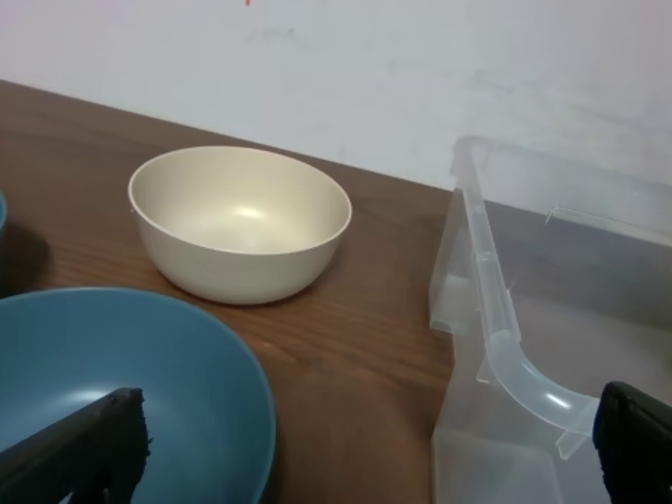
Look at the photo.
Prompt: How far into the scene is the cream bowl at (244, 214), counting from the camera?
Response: 43.9 centimeters

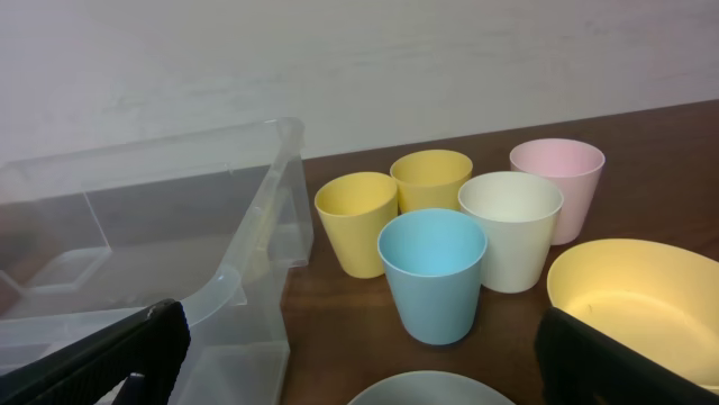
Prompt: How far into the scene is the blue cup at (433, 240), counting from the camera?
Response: 28.7 centimeters

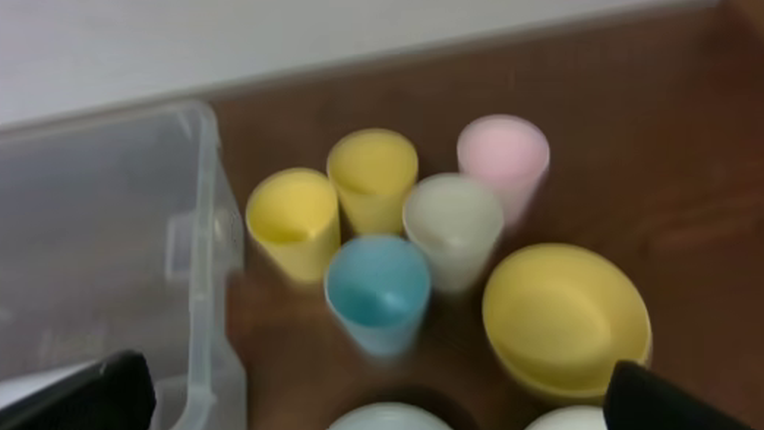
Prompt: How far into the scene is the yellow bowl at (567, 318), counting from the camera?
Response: 39.5 centimeters

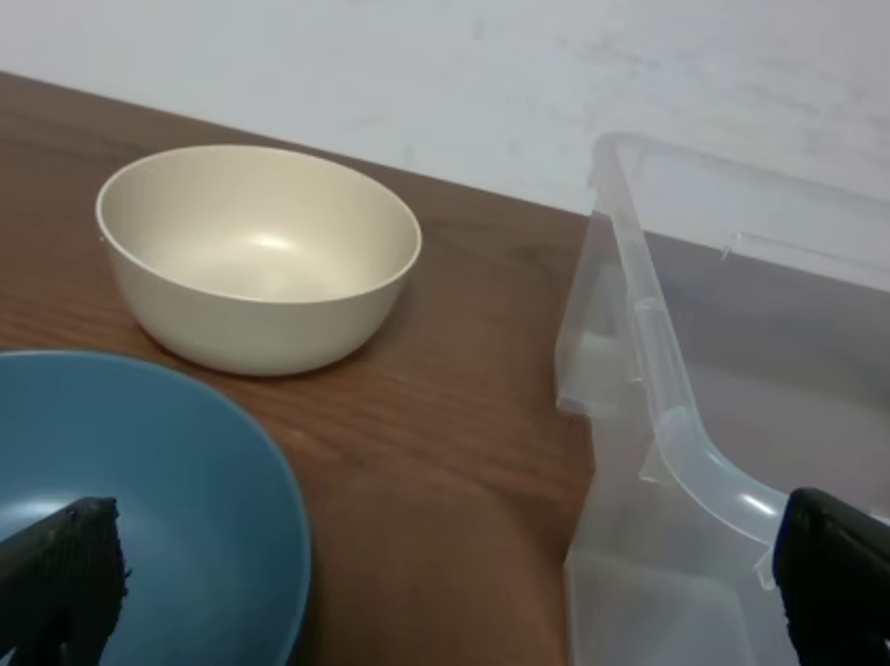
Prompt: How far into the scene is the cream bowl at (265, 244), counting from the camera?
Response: 43.8 centimeters

